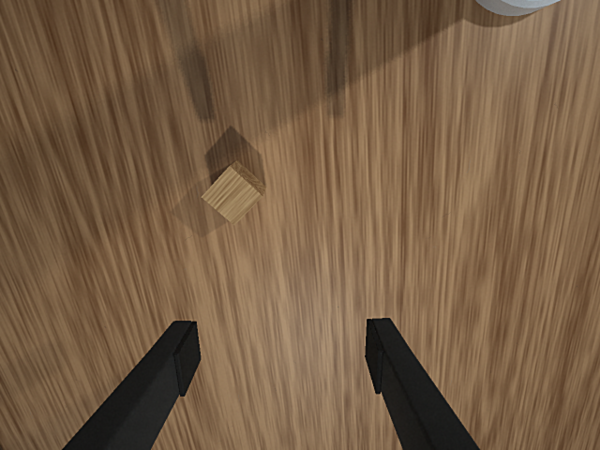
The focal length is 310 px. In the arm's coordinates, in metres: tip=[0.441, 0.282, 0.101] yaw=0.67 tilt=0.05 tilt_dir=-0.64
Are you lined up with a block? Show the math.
Block: pixel (234, 192)
Going straight down, the gripper lands at: (288, 239)
Gap right in the image ≈ -0.036 m
Gap up in the image ≈ 0.049 m
Image right, in the arm's axes = (cos(yaw), sin(yaw)) = (cos(0.67), sin(0.67)) = (0.784, 0.621)
Image up, in the arm's axes = (-sin(yaw), cos(yaw)) = (-0.621, 0.784)
Move = gap right · image right + gap up · image up = -0.036 · (0.784, 0.621) + 0.049 · (-0.621, 0.784) = (-0.059, 0.016) m
Goal = tip + move = (0.441, 0.282) + (-0.059, 0.016) = (0.382, 0.298) m
Distance to move = √((-0.059)² + 0.016²) = 0.061 m
Lined up (within 0.02 m)? 0.061 ≥ 0.02, so no
